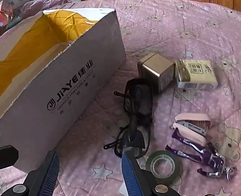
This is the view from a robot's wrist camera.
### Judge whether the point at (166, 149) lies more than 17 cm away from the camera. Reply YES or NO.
YES

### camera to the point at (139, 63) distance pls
30.5 cm

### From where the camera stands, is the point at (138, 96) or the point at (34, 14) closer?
the point at (138, 96)

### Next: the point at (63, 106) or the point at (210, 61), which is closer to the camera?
the point at (63, 106)

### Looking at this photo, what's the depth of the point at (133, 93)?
29.2 cm

